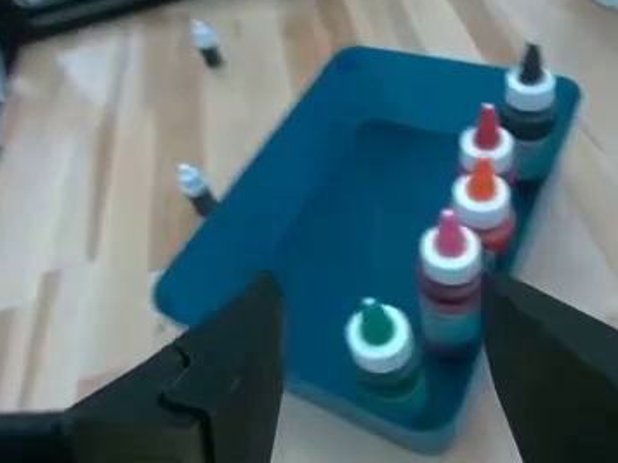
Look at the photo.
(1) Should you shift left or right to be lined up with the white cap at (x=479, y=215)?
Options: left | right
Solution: right
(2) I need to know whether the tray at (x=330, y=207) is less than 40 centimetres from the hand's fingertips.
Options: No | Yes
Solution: Yes
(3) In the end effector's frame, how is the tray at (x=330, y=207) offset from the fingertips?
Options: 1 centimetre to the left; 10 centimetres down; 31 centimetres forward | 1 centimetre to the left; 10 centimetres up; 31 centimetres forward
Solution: 1 centimetre to the left; 10 centimetres down; 31 centimetres forward
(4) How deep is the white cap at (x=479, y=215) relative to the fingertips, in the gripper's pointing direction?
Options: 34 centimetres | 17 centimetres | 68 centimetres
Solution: 17 centimetres
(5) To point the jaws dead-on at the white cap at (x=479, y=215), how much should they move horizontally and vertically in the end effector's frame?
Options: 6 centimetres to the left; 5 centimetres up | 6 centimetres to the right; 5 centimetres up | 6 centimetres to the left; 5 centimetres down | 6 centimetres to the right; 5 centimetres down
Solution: 6 centimetres to the right; 5 centimetres down
